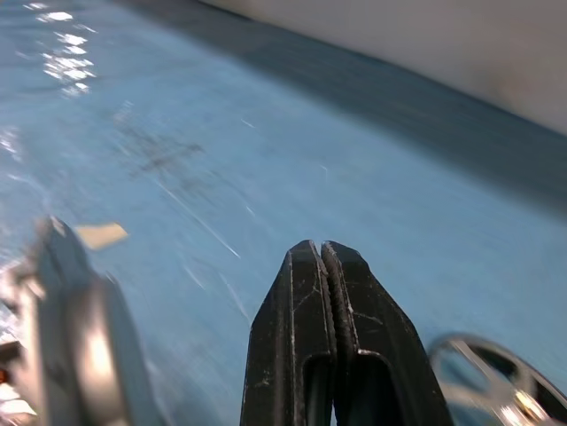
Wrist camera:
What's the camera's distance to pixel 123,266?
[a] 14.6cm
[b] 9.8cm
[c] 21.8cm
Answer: [c]
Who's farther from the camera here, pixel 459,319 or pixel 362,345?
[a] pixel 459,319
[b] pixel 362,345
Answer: [a]
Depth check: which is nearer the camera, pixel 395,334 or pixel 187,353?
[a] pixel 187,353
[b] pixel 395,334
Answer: [b]
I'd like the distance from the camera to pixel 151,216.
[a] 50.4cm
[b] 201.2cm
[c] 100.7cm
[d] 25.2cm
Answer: [d]
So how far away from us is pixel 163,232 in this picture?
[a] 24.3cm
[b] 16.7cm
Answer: [a]
